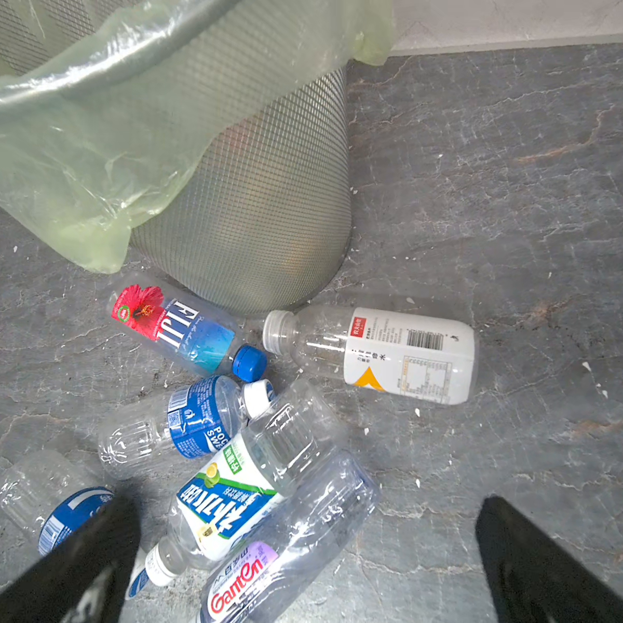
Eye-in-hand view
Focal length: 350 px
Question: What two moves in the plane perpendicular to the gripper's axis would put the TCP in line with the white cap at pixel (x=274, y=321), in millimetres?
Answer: Left by 41 mm, down by 71 mm

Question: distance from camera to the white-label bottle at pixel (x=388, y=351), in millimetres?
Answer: About 285 mm

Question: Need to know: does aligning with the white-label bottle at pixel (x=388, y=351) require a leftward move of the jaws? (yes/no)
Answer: No

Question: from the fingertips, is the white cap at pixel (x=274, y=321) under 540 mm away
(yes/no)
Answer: Yes

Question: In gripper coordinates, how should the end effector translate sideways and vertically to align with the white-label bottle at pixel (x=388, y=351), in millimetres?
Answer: Right by 59 mm, down by 67 mm

